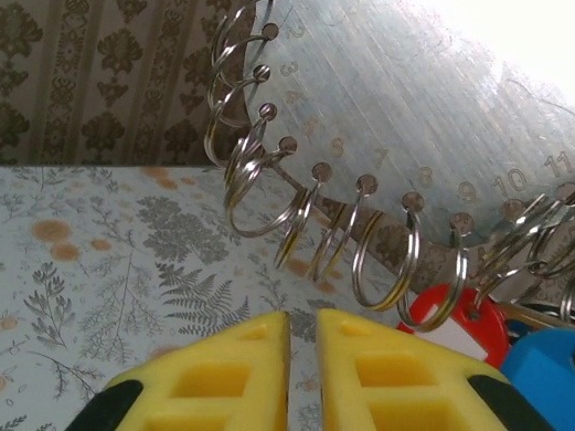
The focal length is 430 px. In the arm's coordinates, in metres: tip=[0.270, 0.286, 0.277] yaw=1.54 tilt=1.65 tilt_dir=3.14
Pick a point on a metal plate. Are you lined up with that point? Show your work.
Metal plate: pixel (486, 85)
Going straight down, the gripper lands at: (304, 329)
Offset right in the picture ≈ 0.015 m
Offset up in the picture ≈ 0.007 m
Picture right, in the arm's axes = (cos(yaw), sin(yaw)) = (cos(1.54), sin(1.54)) = (0.031, 1.000)
Picture up, in the arm's axes = (-sin(yaw), cos(yaw)) = (-1.000, 0.031)
Move = offset right * picture right + offset up * picture up = 0.015 * (0.031, 1.000) + 0.007 * (-1.000, 0.031) = (-0.007, 0.015) m
Goal = tip + move = (0.270, 0.286) + (-0.007, 0.015) = (0.263, 0.301) m
Distance to move = sqrt((-0.007)^2 + 0.015^2) = 0.017 m
Lined up (within 0.02 m)? 0.017 < 0.02, so yes
